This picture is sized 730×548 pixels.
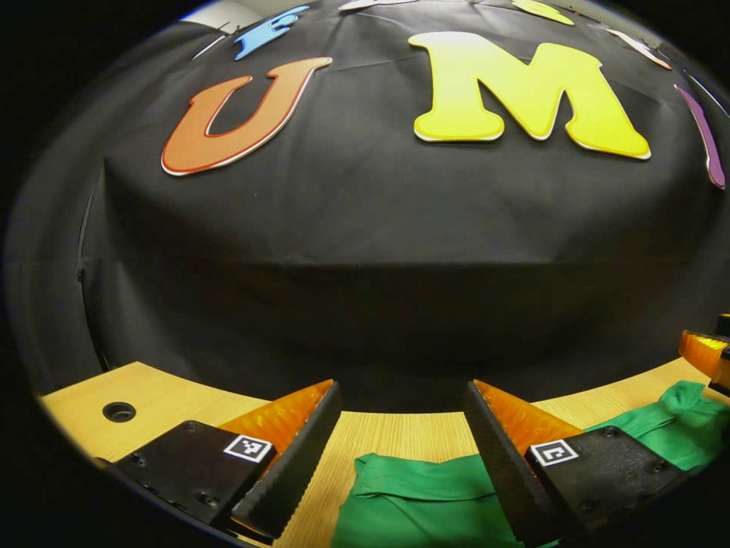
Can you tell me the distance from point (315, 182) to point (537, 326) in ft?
1.045

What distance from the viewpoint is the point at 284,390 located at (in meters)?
0.282

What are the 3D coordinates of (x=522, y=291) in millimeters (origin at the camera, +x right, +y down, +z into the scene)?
(165, 21, 219)

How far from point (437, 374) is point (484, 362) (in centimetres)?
5.7

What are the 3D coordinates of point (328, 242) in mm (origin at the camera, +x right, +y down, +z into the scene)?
(-38, -37, 252)

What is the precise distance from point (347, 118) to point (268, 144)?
113 millimetres

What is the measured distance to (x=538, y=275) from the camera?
21.1 centimetres

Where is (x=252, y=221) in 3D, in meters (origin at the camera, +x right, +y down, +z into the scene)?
(-0.139, -0.071, 0.269)

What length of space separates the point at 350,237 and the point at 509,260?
16.6cm

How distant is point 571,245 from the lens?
0.649 ft

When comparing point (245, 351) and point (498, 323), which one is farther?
point (245, 351)

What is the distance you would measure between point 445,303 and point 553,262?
0.134 metres

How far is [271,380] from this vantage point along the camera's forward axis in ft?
0.931

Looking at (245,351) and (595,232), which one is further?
(245,351)

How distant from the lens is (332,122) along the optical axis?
25.7 cm

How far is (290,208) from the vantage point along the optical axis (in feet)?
0.862

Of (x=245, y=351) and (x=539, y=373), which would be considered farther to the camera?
(x=245, y=351)

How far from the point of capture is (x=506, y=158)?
0.219 metres

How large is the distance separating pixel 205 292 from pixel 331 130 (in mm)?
293

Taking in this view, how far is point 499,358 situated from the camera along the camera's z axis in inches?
9.21

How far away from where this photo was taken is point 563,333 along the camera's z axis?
215 millimetres
